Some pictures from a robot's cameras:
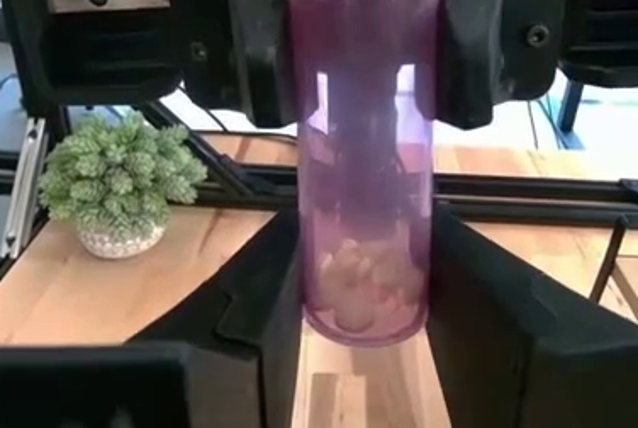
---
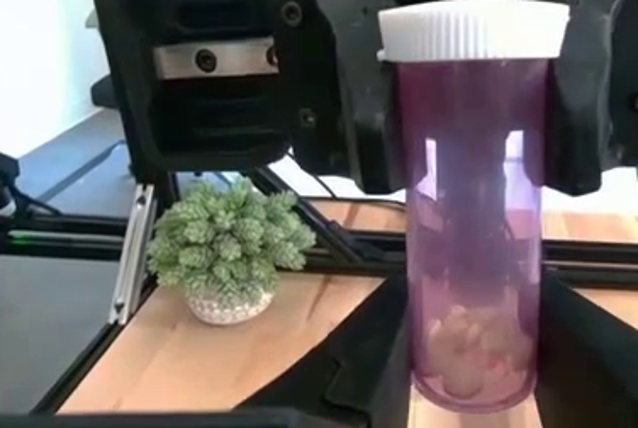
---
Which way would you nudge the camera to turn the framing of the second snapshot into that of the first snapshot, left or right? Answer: Right
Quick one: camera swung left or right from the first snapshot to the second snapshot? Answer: Left
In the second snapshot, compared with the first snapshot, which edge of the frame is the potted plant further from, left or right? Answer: Left
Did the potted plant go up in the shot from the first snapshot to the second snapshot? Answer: No
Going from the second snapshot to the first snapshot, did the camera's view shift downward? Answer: Yes
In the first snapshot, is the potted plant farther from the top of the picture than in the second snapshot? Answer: No
